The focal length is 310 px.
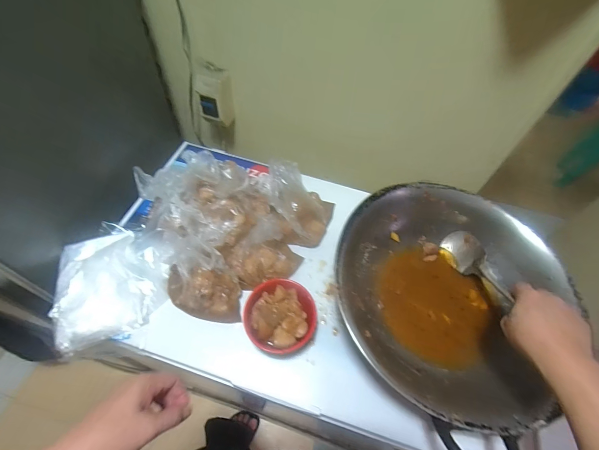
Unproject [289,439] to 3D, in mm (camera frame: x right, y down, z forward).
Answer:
(-38, 803, 1140)

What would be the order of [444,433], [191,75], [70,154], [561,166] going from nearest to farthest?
[444,433] → [70,154] → [191,75] → [561,166]

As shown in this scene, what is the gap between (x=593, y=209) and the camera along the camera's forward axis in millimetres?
1318

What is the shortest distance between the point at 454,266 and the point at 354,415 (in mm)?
356

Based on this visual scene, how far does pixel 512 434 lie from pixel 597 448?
13.4cm

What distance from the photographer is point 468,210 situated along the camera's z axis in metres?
0.654

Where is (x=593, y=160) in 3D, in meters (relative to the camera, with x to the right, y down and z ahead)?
(1.744, -0.380, 1.812)

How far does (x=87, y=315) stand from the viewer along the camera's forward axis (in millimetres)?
566

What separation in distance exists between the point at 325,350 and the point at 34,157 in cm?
70.1

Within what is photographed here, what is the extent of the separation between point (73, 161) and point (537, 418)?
3.233ft

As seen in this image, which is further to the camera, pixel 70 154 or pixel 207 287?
pixel 70 154

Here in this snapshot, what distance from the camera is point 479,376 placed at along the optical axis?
506 millimetres

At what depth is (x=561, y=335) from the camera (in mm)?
376

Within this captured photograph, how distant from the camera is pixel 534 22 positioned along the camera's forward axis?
54.3 cm

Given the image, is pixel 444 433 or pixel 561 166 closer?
pixel 444 433

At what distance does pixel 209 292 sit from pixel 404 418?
40.4 centimetres

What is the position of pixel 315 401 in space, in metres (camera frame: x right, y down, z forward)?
(0.032, 0.348, 0.601)

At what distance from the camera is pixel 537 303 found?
419 millimetres

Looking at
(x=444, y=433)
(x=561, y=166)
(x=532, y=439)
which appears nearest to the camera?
(x=444, y=433)

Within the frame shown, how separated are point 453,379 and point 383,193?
0.351 m

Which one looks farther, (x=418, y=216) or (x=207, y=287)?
(x=418, y=216)

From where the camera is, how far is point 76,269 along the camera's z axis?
0.594 metres

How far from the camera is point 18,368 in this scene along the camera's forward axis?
1.248 metres
